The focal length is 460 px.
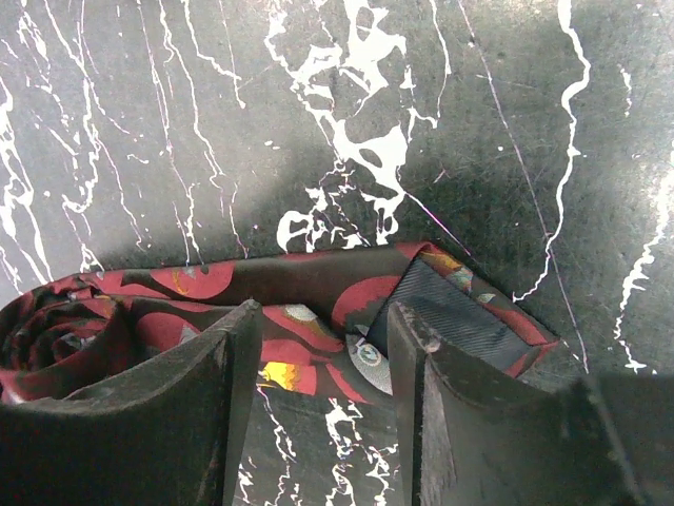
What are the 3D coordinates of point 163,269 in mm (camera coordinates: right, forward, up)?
(-89, 237, -9)

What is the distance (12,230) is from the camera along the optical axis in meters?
0.29

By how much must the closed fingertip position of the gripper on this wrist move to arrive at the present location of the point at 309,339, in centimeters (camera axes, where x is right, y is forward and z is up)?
(-0.7, 4.6, -1.8)

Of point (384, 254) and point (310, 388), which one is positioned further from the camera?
point (310, 388)

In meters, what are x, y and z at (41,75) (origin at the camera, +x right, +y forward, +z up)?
(-0.143, 0.222, 0.086)

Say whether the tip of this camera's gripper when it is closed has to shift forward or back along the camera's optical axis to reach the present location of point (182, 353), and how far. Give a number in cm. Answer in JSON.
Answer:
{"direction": "back", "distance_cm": 5.1}

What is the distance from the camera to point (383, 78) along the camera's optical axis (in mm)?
149

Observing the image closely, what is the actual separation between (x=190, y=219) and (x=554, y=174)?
0.16 meters

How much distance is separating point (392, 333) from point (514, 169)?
0.06 metres

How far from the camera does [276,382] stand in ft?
0.76

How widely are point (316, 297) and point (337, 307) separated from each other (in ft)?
0.03

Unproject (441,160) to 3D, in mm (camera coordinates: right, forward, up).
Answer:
(35, 151, 31)

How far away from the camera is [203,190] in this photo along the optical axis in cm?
20.6

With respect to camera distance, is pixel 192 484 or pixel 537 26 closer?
pixel 192 484

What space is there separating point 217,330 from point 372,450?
14.7 centimetres

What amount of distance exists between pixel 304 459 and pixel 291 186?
0.528 feet

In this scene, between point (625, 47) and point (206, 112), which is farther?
point (206, 112)

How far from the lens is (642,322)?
0.470 ft

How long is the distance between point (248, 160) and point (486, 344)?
4.59 inches

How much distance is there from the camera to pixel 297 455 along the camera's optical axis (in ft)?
0.85

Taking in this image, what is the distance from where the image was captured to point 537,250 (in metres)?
0.15

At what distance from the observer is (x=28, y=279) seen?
31.2 cm

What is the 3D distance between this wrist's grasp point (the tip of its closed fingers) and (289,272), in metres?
0.05

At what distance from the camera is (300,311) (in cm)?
19.1

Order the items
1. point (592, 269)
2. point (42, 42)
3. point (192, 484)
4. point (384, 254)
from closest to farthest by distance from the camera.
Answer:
1. point (192, 484)
2. point (592, 269)
3. point (384, 254)
4. point (42, 42)

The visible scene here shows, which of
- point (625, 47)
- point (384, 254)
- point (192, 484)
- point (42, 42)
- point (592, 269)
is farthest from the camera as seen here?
point (42, 42)

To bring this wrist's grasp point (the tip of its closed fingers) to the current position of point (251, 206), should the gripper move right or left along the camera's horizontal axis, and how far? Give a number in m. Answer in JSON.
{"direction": "left", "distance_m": 0.032}
